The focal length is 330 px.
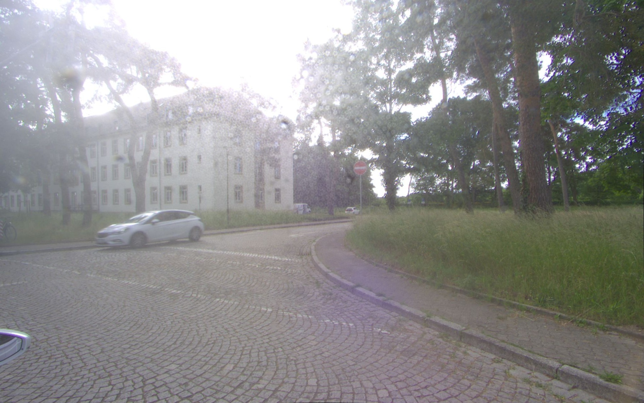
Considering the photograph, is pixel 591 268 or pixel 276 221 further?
pixel 276 221

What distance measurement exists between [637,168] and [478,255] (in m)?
12.6

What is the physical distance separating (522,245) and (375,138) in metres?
15.9

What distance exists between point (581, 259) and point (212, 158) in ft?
126

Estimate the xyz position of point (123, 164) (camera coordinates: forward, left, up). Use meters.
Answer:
(47.57, 28.66, 5.99)

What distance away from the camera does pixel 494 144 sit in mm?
39715

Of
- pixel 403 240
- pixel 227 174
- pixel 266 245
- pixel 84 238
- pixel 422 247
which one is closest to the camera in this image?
pixel 422 247

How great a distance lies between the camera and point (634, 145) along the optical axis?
13885 mm

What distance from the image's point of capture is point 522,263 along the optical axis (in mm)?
5390

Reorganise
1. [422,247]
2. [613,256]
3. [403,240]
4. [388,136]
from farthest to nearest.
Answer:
[388,136] → [403,240] → [422,247] → [613,256]

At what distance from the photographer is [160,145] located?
143 feet

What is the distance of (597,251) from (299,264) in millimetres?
6655

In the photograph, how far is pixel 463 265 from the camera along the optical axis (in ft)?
20.5

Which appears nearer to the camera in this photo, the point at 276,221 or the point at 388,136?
the point at 388,136

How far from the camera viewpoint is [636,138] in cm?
1234

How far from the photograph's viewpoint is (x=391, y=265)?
774 cm

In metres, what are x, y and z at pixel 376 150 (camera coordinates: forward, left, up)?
(18.30, -3.00, 3.02)

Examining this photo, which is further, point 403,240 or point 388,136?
point 388,136

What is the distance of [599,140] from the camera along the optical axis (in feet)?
44.6

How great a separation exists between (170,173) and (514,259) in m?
43.7

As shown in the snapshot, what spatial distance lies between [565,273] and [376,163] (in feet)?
44.0

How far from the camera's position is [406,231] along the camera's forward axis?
352 inches

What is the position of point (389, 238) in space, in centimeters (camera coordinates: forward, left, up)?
(906, -184, -81)
